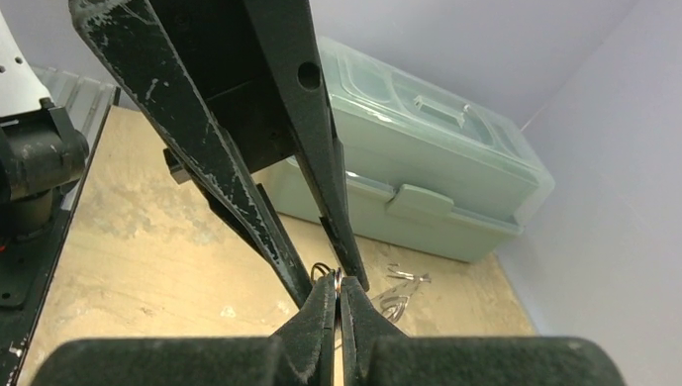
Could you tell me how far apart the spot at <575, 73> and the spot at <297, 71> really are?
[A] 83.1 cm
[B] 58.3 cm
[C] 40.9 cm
A
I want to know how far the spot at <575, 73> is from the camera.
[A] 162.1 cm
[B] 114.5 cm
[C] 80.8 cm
C
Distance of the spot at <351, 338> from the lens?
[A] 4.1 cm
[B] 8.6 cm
B
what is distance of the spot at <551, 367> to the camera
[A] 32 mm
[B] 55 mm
A
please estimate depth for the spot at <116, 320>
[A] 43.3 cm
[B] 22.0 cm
A
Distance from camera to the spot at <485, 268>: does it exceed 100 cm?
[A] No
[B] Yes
A
